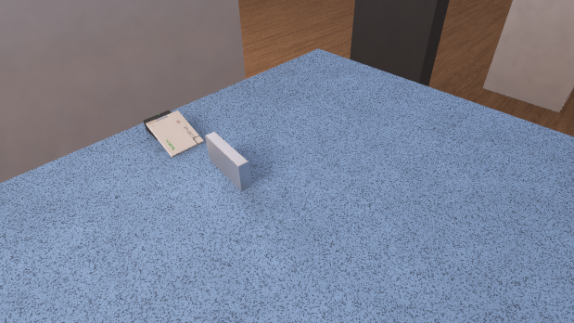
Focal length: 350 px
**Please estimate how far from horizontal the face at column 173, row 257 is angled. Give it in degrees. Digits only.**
0

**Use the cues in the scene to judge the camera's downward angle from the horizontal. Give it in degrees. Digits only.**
40

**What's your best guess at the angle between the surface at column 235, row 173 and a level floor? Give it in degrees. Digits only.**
90

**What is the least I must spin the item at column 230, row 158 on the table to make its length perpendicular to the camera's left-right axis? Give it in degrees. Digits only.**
38

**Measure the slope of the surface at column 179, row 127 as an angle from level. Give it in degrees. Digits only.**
19

